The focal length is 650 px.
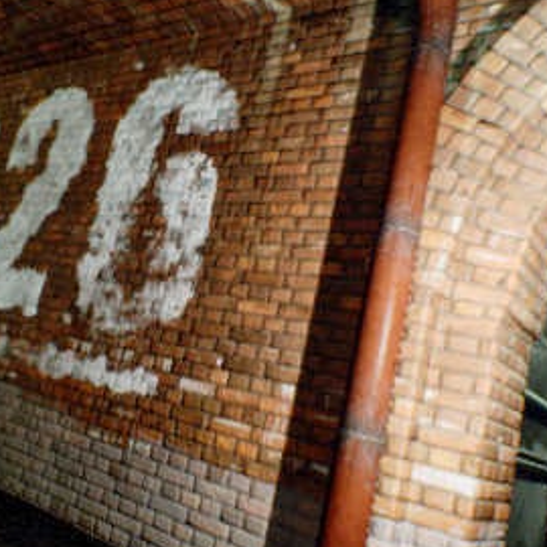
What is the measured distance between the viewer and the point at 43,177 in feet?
18.4

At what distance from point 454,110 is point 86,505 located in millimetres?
3330

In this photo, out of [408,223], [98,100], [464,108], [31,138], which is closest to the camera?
[408,223]

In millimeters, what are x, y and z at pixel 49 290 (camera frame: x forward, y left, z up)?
(5090, 1848, -135)

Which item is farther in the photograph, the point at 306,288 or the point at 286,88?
the point at 286,88

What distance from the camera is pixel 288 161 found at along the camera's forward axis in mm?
4196

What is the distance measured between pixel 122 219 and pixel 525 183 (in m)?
2.81

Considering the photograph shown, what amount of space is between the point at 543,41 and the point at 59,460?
12.9 feet

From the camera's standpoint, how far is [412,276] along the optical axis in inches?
129

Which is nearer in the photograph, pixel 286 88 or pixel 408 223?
pixel 408 223

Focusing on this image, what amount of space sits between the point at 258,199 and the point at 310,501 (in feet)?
6.08

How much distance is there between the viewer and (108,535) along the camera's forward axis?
13.4ft

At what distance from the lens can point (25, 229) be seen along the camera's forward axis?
217 inches

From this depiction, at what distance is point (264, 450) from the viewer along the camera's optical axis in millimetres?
3697

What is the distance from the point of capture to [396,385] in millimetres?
3321

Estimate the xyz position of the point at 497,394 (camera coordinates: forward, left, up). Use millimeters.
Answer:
(3384, -1059, -580)

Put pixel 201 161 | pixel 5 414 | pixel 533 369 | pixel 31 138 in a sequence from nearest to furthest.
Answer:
pixel 201 161 < pixel 5 414 < pixel 31 138 < pixel 533 369

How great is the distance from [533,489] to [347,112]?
498 centimetres

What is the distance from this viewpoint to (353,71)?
13.6ft

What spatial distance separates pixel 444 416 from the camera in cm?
332

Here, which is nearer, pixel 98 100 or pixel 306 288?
pixel 306 288

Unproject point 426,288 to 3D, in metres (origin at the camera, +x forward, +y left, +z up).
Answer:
(3.37, -0.73, -0.07)

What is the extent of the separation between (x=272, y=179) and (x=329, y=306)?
982 millimetres
